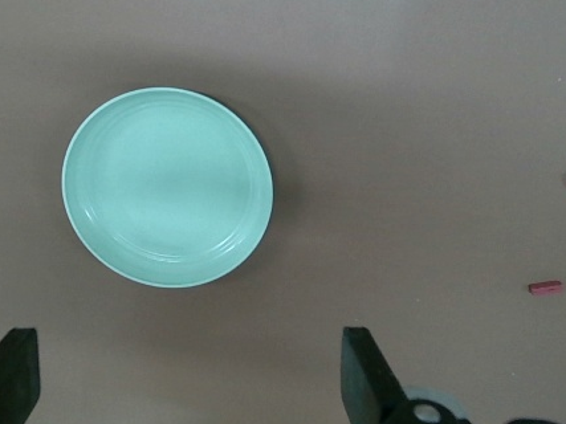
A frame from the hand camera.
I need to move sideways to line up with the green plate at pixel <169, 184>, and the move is four centimetres left.
